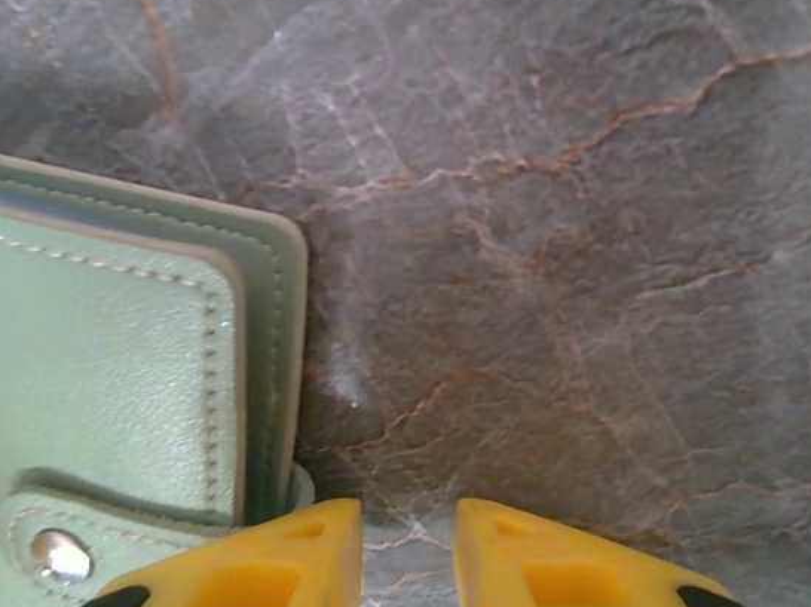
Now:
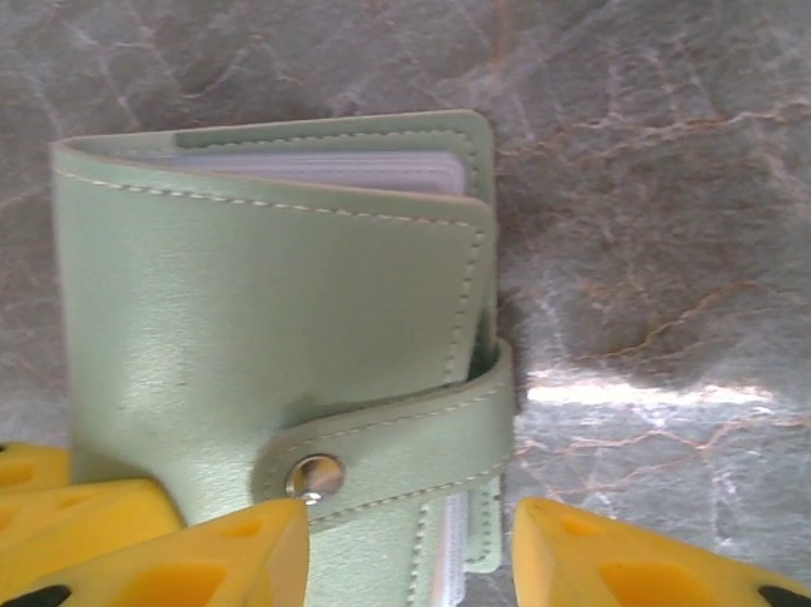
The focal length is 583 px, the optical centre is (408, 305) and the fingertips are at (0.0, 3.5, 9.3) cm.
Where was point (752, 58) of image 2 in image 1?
[434, 105]
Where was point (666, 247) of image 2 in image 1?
[385, 326]
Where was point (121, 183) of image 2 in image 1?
out of view
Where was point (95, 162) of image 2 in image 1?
out of view
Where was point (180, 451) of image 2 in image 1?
out of view
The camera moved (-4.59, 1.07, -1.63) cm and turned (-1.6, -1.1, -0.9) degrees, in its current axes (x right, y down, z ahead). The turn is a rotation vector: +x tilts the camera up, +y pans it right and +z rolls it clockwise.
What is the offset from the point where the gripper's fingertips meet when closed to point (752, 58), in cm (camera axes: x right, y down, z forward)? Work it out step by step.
Match in image 1: (434, 105)
Lens distortion: small
With the camera's turn undone = (434, 105) rotated by (1.6, 1.1, 0.9) degrees = (449, 87)
Parallax in x = 449 − 752 = -303 px
Pixels from centre = 449 − 408 = 41 px
Depth = (focal length × move right − pixels from centre × move ahead) ÷ parallax = (583 × (-4.59) − 41 × (-1.63)) ÷ (-303) = (-2675.97 − (-66.83)) ÷ (-303) = -2609.14 ÷ (-303) = 8.6 cm
Right of the camera = (x − centre x) × depth ÷ focal length = (752 − 408) × 8.6 ÷ 583 = 5.1 cm
Down from the camera = (y − centre y) × depth ÷ focal length = (58 − 305) × 8.6 ÷ 583 = -3.6 cm
Offset = (right, down, depth) − fingertips = (5.1, -3.6, 8.6) − (0.0, 3.5, 9.3) = (5.1, -7.1, -0.7) cm
Is that point where the fingertips would close? no
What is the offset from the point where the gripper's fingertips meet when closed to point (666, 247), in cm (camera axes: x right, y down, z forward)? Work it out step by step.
Match in image 1: (385, 326)
Lens distortion: small
With the camera's turn undone = (385, 326) rotated by (1.6, 1.1, 0.9) degrees = (396, 309)
Parallax in x = 396 − 666 = -270 px
Pixels from centre = 396 − 408 = -12 px
Depth = (focal length × move right − pixels from centre × move ahead) ÷ parallax = (583 × (-4.59) − (-12) × (-1.63)) ÷ (-270) = (-2675.97 − 19.56) ÷ (-270) = -2695.53 ÷ (-270) = 10.0 cm
Right of the camera = (x − centre x) × depth ÷ focal length = (666 − 408) × 10.0 ÷ 583 = 4.4 cm
Down from the camera = (y − centre y) × depth ÷ focal length = (247 − 305) × 10.0 ÷ 583 = -1.0 cm
Offset = (right, down, depth) − fingertips = (4.4, -1.0, 10.0) − (0.0, 3.5, 9.3) = (4.4, -4.5, 0.7) cm
Is that point where the fingertips would close? no
